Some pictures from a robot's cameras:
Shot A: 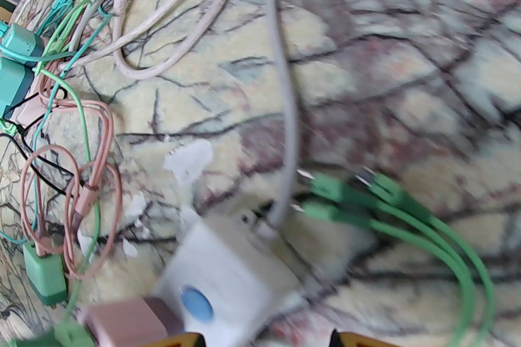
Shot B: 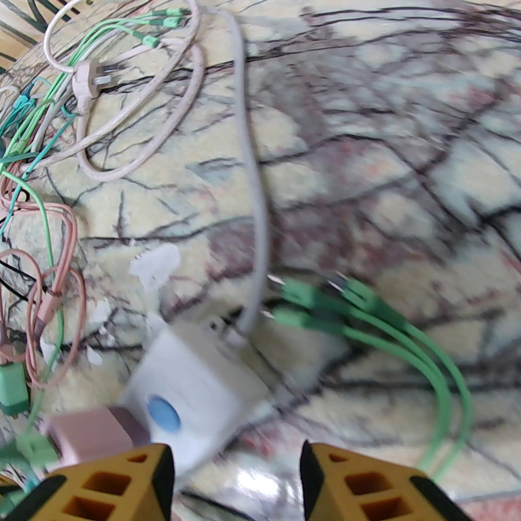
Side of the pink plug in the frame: left.
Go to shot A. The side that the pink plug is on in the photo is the left.
